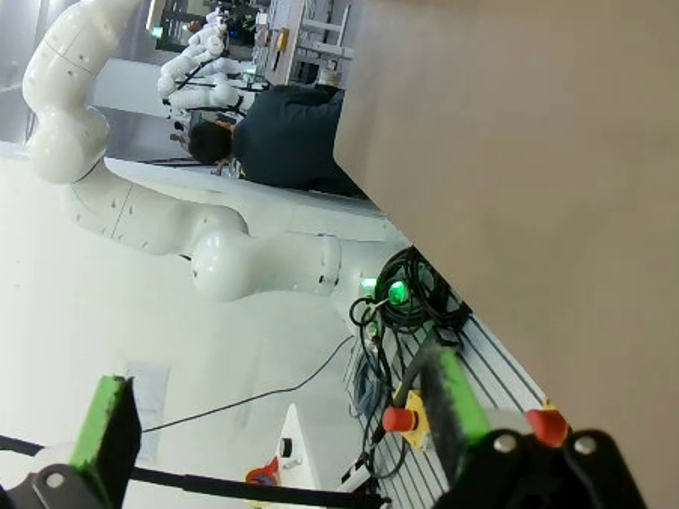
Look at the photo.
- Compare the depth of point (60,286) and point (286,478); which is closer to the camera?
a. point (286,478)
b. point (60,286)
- a.
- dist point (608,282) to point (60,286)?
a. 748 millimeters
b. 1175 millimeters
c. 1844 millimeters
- c.
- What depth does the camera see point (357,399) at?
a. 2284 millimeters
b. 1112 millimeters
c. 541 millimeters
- b.
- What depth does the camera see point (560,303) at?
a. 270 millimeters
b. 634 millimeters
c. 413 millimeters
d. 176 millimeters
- c.
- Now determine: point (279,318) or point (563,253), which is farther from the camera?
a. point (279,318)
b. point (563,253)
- a.
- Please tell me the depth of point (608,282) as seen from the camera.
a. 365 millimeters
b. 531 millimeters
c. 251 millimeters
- a.
